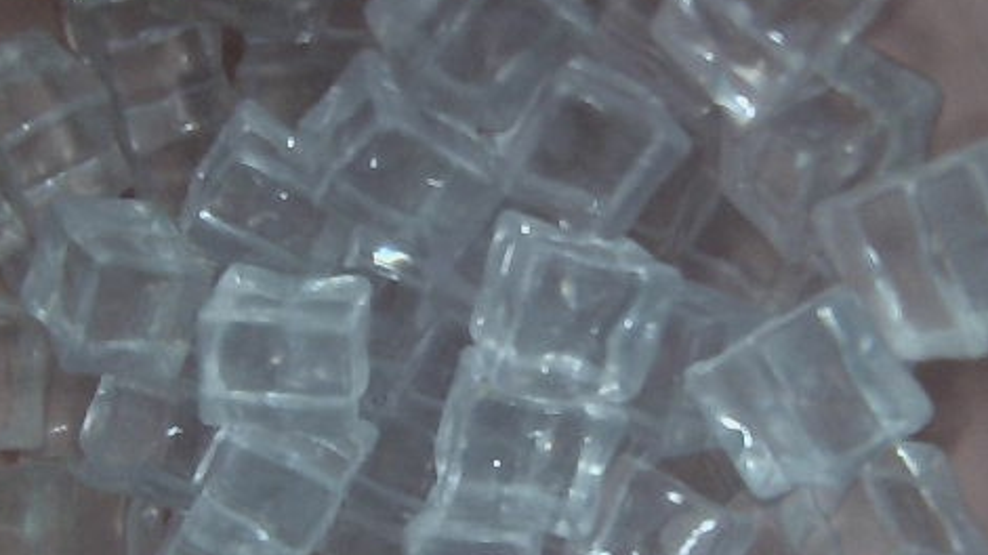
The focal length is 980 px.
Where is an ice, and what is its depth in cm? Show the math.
Position in the image: (118, 284)
Edges: (33, 265), (194, 312)
Size in the image = sqrt((194 - 33)^2 + (312 - 265)^2) = 168 px
Actual size: about 2.8 cm
Distance from the camera = focal length * actual size / size in the image = 980 * 2.8 / 168 = 16.3 cm
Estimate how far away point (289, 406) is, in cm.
15.9
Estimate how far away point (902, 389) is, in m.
0.138
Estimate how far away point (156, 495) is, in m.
0.171
